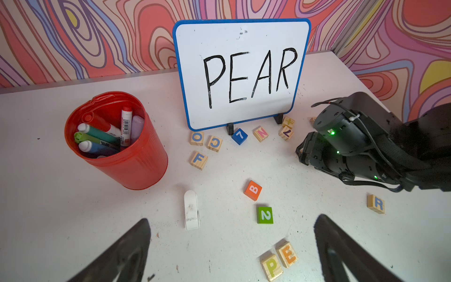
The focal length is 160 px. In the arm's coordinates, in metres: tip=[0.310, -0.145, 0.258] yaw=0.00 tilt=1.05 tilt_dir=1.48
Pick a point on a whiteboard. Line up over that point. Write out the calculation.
Whiteboard: pixel (224, 50)
Spot straight below the gripper: (205, 240)
Offset right in the image ≈ 0.009 m
Offset up in the image ≈ 0.304 m
Image right, in the arm's axes = (cos(yaw), sin(yaw)) = (cos(0.00), sin(0.00)) = (1.000, 0.000)
Image up, in the arm's axes = (-sin(yaw), cos(yaw)) = (0.000, 1.000)
Move = offset right × image right + offset up × image up = 0.009 × (1.000, 0.000) + 0.304 × (0.000, 1.000) = (0.009, 0.304) m
Target = tip + move = (0.310, -0.145) + (0.009, 0.304) = (0.319, 0.159) m
Length of the move = √(0.009² + 0.304²) = 0.304 m
Lined up before moving (within 0.02 m)? 0.304 ≥ 0.02, so no
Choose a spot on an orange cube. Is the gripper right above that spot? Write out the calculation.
Orange cube: pixel (252, 191)
Spot straight below the gripper: (205, 240)
Offset right in the image ≈ 0.096 m
Offset up in the image ≈ 0.087 m
Image right, in the arm's axes = (cos(yaw), sin(yaw)) = (cos(0.00), sin(0.00)) = (1.000, 0.000)
Image up, in the arm's axes = (-sin(yaw), cos(yaw)) = (0.000, 1.000)
Move = offset right × image right + offset up × image up = 0.096 × (1.000, 0.000) + 0.087 × (0.000, 1.000) = (0.096, 0.087) m
Target = tip + move = (0.310, -0.145) + (0.096, 0.087) = (0.406, -0.058) m
Length of the move = √(0.096² + 0.087²) = 0.130 m
Lined up (within 0.02 m)? 0.130 ≥ 0.02, so no
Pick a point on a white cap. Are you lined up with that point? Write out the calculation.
White cap: pixel (85, 145)
Spot straight below the gripper: (205, 240)
Offset right in the image ≈ -0.179 m
Offset up in the image ≈ 0.101 m
Image right, in the arm's axes = (cos(yaw), sin(yaw)) = (cos(0.00), sin(0.00)) = (1.000, 0.000)
Image up, in the arm's axes = (-sin(yaw), cos(yaw)) = (0.000, 1.000)
Move = offset right × image right + offset up × image up = -0.179 × (1.000, 0.000) + 0.101 × (0.000, 1.000) = (-0.179, 0.101) m
Target = tip + move = (0.310, -0.145) + (-0.179, 0.101) = (0.131, -0.044) m
Length of the move = √((-0.179)² + 0.101²) = 0.206 m
Lined up (within 0.02 m)? 0.206 ≥ 0.02, so no
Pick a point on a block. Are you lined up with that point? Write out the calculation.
Block: pixel (285, 252)
Spot straight below the gripper: (205, 240)
Offset right in the image ≈ 0.154 m
Offset up in the image ≈ -0.017 m
Image right, in the arm's axes = (cos(yaw), sin(yaw)) = (cos(0.00), sin(0.00)) = (1.000, 0.000)
Image up, in the arm's axes = (-sin(yaw), cos(yaw)) = (0.000, 1.000)
Move = offset right × image right + offset up × image up = 0.154 × (1.000, 0.000) + (-0.017) × (0.000, 1.000) = (0.154, -0.017) m
Target = tip + move = (0.310, -0.145) + (0.154, -0.017) = (0.464, -0.162) m
Length of the move = √(0.154² + (-0.017)²) = 0.155 m
Lined up (within 0.02 m)? 0.155 ≥ 0.02, so no
